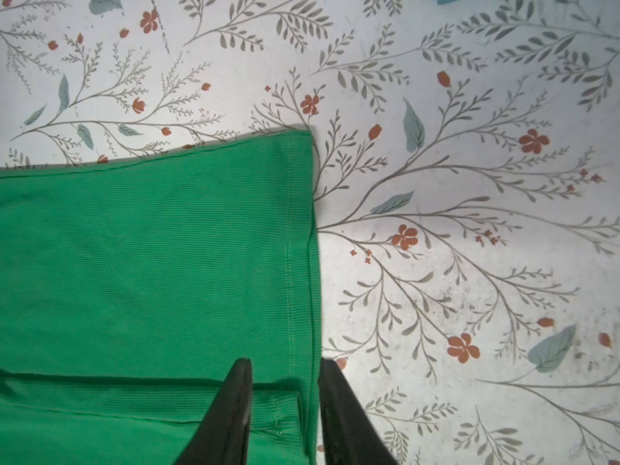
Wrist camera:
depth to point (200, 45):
185 mm
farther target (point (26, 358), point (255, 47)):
point (26, 358)
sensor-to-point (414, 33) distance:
171 mm
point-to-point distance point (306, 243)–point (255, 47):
137 mm
